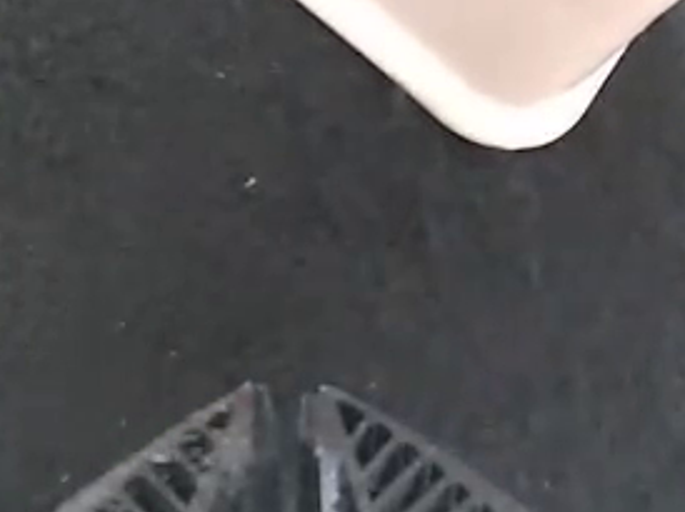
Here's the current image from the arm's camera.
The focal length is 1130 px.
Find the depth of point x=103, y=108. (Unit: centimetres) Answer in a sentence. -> Point x=103, y=108 has a depth from the camera of 17.0 centimetres.
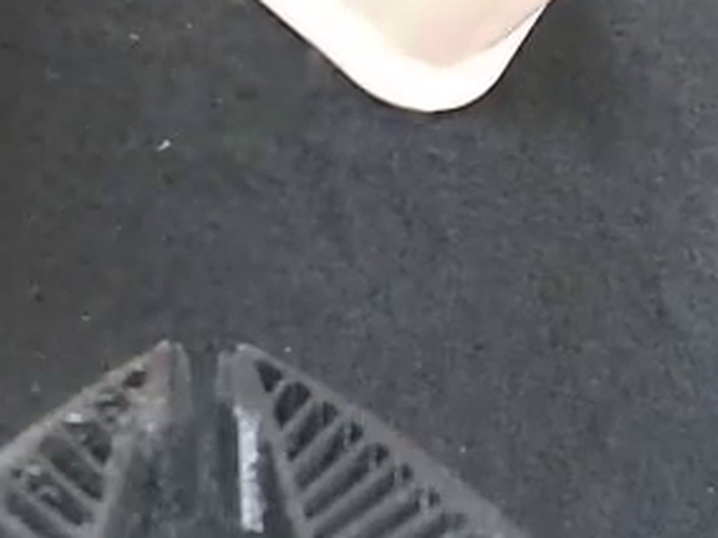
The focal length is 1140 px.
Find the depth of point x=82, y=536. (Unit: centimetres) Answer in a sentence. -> Point x=82, y=536 has a depth from the camera of 10.4 centimetres.
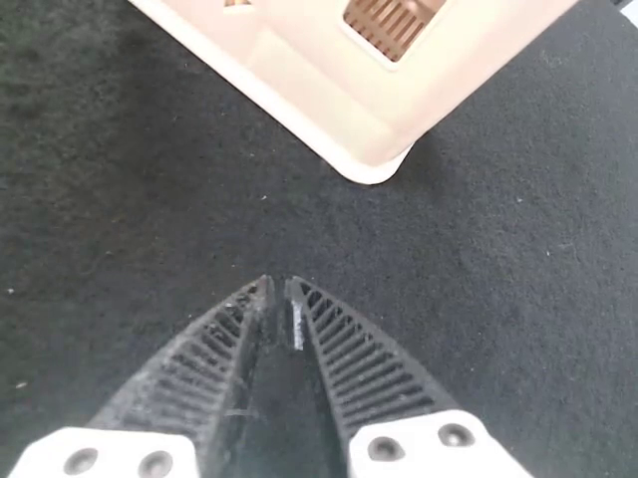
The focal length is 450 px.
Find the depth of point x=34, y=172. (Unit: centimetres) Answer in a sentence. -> Point x=34, y=172 has a depth from the camera of 14.9 centimetres.
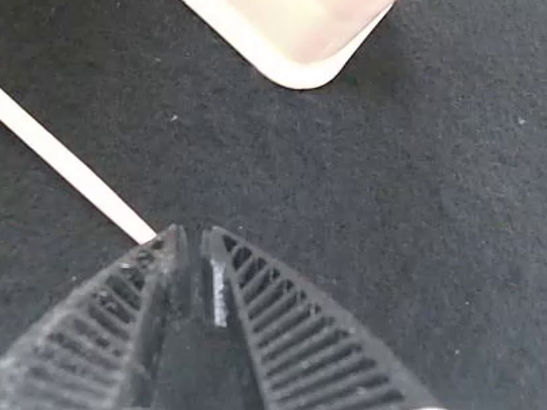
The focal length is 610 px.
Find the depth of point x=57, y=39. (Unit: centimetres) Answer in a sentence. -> Point x=57, y=39 has a depth from the camera of 16.4 centimetres.
